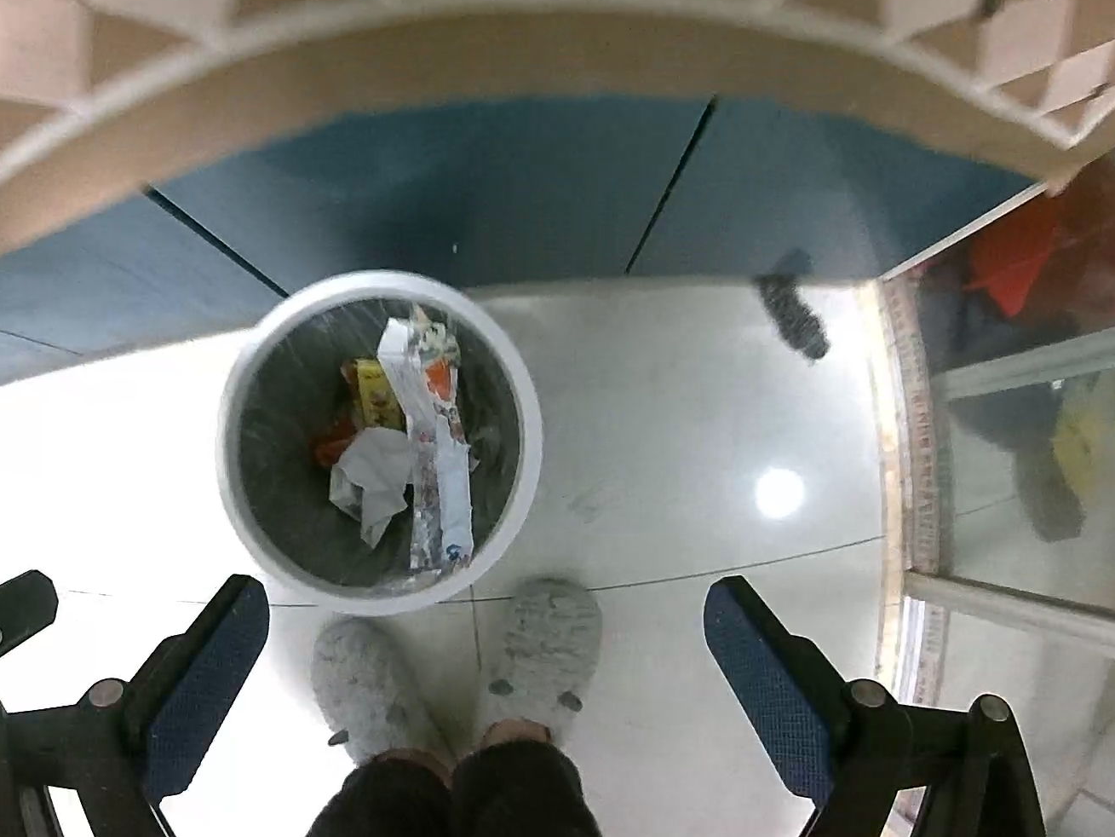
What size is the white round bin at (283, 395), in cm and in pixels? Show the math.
True span ≈ 23.3 cm
Opposite edges: (379, 272), (379, 614)
Apparent span = 614 − 272 = 342 px
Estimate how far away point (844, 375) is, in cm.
55.9
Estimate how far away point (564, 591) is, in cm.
56.3
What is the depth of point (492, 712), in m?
0.533
